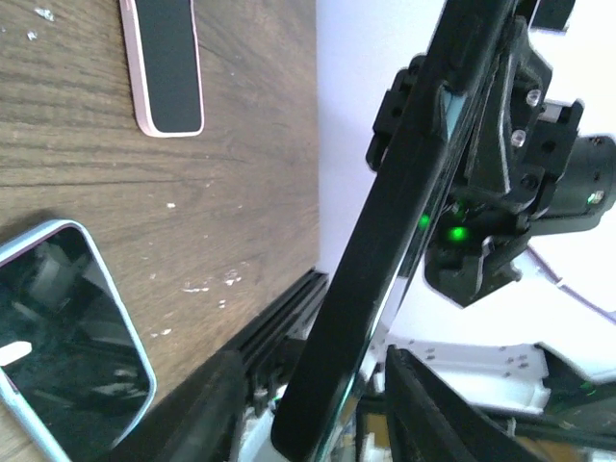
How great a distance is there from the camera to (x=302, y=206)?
0.663 meters

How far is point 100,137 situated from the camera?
241 millimetres

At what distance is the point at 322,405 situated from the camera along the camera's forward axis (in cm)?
8.3

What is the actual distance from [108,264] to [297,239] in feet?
1.343

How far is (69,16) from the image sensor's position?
218 millimetres

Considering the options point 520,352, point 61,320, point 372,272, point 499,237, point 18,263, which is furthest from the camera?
point 520,352

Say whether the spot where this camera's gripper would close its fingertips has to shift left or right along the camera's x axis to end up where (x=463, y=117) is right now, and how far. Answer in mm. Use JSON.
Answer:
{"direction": "right", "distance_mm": 34}

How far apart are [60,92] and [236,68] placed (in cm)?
23.5

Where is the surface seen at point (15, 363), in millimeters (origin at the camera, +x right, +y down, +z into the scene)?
(-146, 64, 184)

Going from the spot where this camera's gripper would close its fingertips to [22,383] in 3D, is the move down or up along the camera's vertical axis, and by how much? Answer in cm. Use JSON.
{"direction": "down", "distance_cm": 4.0}

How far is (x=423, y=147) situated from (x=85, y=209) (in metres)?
0.224

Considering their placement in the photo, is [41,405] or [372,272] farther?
[41,405]

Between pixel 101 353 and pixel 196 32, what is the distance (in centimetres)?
28.1

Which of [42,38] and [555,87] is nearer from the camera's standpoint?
[42,38]

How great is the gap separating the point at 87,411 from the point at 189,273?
0.446ft

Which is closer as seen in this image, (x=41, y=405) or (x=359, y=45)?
(x=41, y=405)

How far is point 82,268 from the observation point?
218mm

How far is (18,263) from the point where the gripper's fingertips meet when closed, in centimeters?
17.3

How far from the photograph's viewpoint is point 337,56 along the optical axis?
0.764m

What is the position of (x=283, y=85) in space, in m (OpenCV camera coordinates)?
(-0.042, -0.220, 0.556)

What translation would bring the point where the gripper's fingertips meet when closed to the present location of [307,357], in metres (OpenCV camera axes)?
(-0.002, -0.006, -0.009)

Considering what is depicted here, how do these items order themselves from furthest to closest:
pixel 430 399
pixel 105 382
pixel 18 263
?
pixel 105 382, pixel 18 263, pixel 430 399

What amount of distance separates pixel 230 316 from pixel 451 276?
0.240m

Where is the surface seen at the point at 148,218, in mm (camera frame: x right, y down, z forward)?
(-125, -12, 288)

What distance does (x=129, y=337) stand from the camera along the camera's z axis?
25.6 centimetres

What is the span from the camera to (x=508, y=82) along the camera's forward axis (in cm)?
13.6

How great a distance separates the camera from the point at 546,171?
19.5 cm
